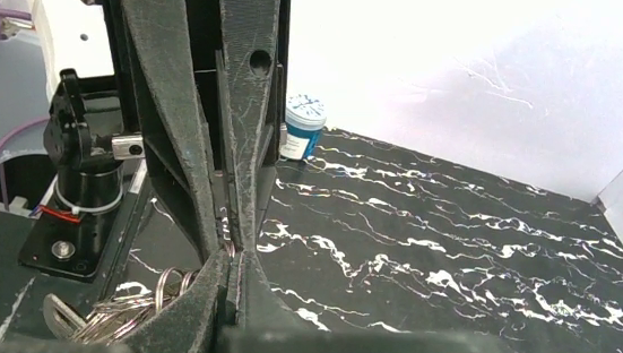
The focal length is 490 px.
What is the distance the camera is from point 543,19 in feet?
2.339

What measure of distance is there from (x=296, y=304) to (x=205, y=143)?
352 mm

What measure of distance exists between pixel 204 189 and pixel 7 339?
309mm

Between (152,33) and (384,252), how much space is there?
47.3 cm

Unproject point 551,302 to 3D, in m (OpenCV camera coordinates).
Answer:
(0.295, 0.158, 0.634)

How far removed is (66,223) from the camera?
17.56 inches

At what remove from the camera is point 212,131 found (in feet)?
0.573

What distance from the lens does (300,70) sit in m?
0.744

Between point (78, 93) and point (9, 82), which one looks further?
point (9, 82)

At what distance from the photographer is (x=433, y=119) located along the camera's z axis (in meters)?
0.803

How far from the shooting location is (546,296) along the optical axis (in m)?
0.639

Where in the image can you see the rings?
[128, 310]

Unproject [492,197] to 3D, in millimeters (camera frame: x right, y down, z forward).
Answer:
(270, 33, 771)

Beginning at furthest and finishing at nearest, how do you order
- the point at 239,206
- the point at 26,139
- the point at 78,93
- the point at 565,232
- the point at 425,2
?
the point at 565,232
the point at 425,2
the point at 26,139
the point at 78,93
the point at 239,206

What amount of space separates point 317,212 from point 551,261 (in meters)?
0.340

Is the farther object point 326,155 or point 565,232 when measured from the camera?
point 565,232

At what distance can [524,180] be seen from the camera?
0.879 metres

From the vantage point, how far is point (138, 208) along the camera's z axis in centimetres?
50.3
